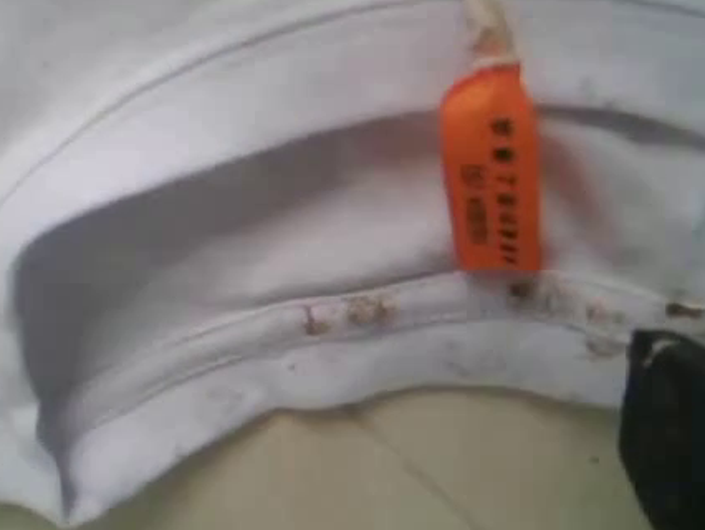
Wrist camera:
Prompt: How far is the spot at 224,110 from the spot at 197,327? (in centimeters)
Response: The direct distance between the spot at 224,110 and the spot at 197,327 works out to 4.8 centimeters.

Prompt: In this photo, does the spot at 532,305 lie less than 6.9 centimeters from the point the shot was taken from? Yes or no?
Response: no

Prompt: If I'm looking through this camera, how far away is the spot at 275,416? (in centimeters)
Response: From where the picture was taken, the spot at 275,416 is about 17.6 centimeters away.

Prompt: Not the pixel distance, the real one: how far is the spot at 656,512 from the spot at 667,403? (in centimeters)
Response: Measured in 3D, the distance from the spot at 656,512 to the spot at 667,403 is 1.6 centimeters.

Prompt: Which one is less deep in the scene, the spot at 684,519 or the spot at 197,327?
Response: Comparing how far the spot at 684,519 and the spot at 197,327 are from the camera, the nearer is the spot at 684,519.

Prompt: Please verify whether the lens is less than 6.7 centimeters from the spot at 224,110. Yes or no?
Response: no

